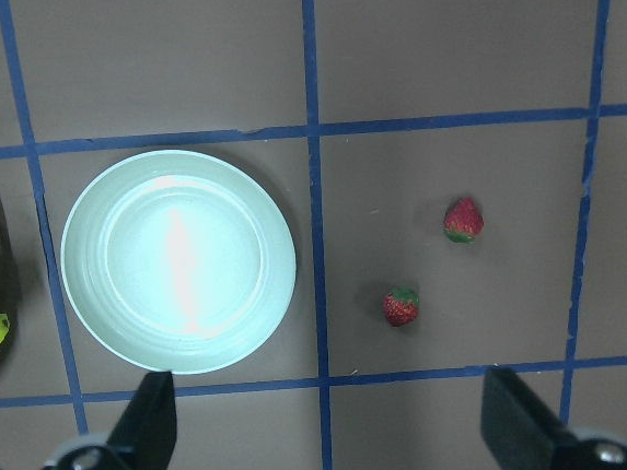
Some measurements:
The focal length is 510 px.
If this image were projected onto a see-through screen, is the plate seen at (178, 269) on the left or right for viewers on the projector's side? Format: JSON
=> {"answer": "left"}
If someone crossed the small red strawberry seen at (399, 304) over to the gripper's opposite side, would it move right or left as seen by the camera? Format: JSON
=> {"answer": "left"}
